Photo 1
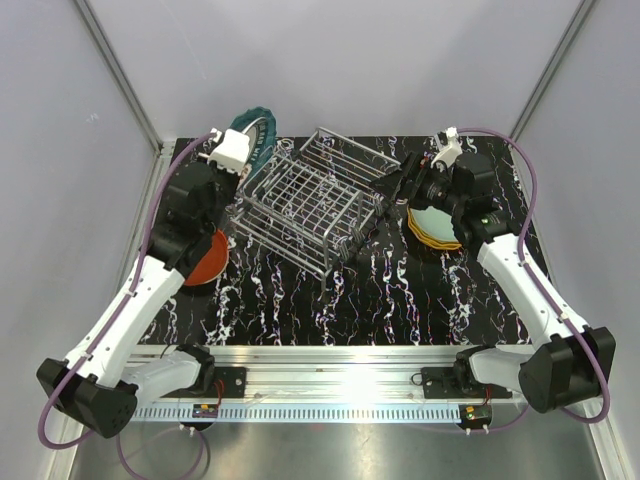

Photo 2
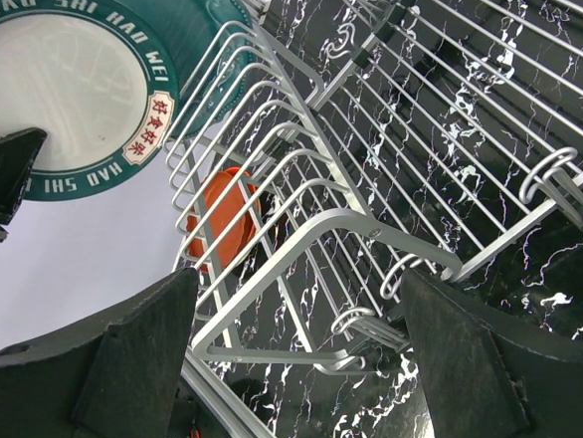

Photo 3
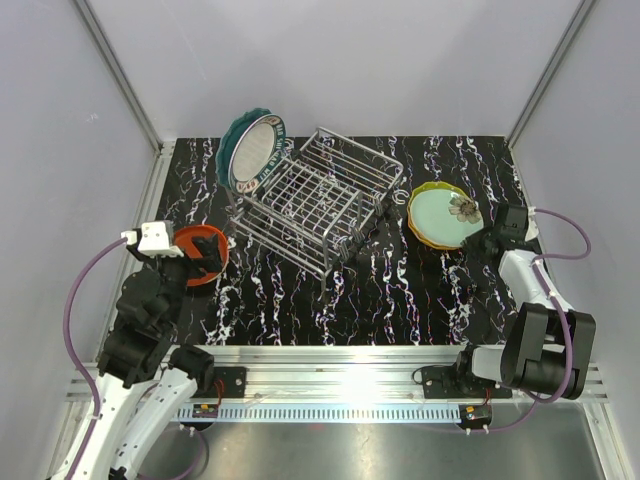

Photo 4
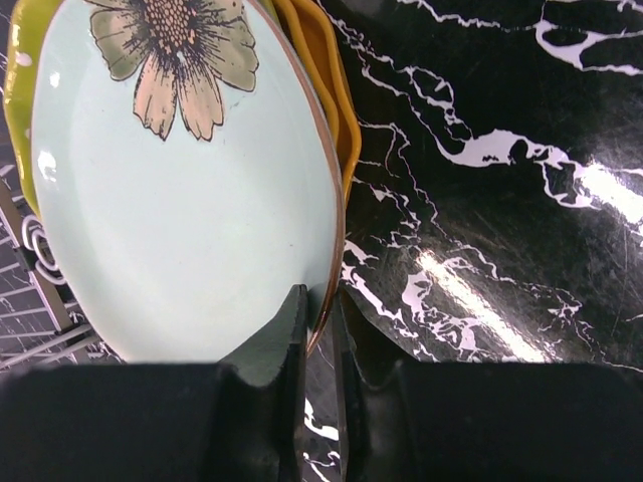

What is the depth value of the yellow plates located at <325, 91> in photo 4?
Roughly 161 mm
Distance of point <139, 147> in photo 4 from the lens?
Roughly 192 mm
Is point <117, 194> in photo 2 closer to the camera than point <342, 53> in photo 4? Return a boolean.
False
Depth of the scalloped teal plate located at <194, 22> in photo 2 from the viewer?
Roughly 381 mm
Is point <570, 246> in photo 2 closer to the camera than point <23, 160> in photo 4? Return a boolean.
False
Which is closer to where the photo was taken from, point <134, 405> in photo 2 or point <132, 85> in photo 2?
Point <134, 405> in photo 2
